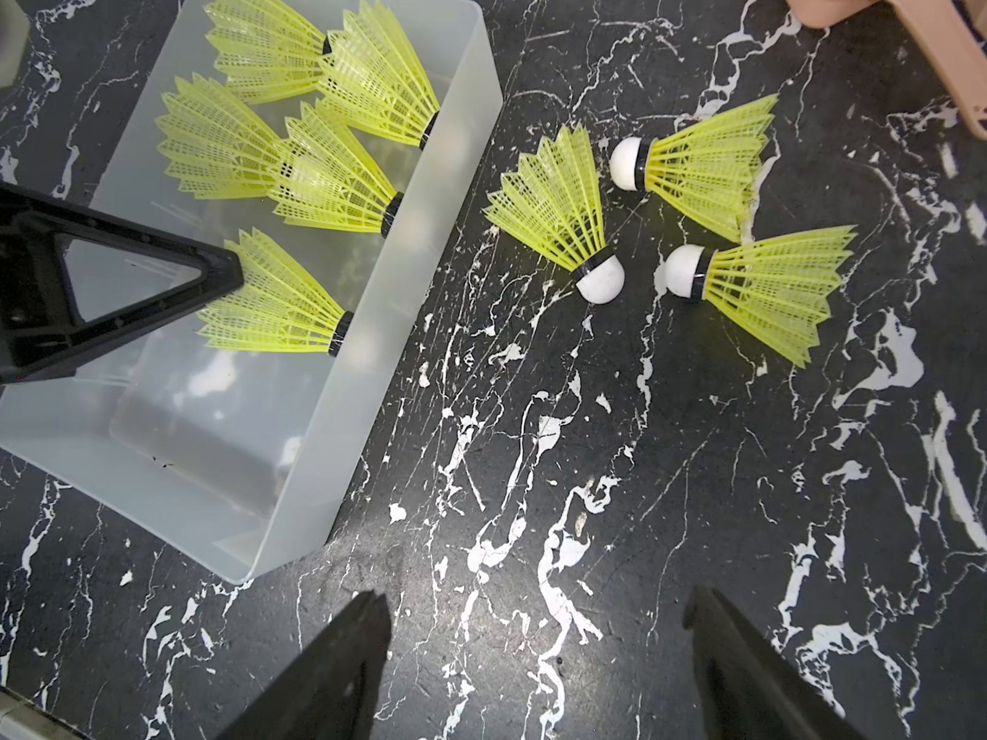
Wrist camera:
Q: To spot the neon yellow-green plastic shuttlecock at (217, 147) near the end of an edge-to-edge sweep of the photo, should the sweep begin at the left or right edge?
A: Right.
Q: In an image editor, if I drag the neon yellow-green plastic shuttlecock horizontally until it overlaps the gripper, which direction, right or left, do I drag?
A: Right.
